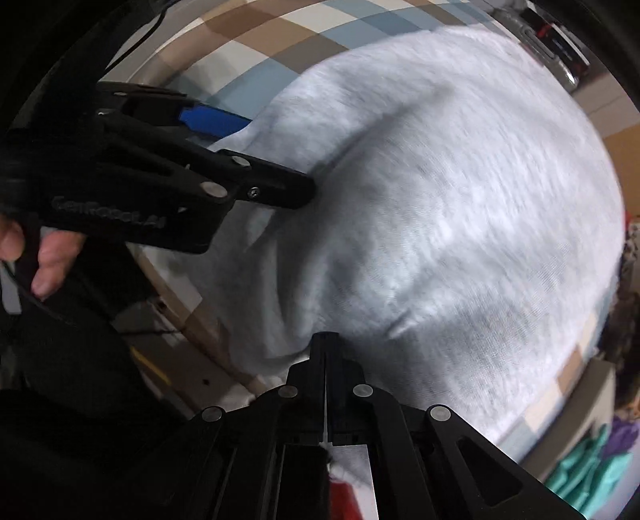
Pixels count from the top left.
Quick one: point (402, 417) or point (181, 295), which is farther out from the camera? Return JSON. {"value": "point (181, 295)"}
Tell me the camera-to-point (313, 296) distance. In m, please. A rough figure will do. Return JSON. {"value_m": 0.11}
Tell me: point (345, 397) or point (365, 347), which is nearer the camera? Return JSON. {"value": "point (345, 397)"}
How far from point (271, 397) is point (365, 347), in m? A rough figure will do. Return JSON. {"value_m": 0.05}
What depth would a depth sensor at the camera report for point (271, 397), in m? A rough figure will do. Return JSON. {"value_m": 0.07}
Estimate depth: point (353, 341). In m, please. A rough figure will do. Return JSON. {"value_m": 0.11}
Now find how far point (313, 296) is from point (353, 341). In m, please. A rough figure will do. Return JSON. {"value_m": 0.03}
